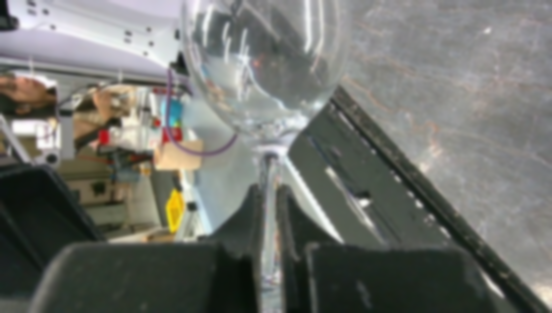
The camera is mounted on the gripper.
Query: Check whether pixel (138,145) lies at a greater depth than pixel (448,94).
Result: yes
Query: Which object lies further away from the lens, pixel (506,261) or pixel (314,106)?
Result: Pixel (506,261).
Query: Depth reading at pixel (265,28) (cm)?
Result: Depth: 11.0 cm.
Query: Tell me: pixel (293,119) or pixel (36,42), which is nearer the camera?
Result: Pixel (293,119) sits closer.
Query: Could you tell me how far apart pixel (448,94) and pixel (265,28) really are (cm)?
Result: Best guess: 22.0 cm.
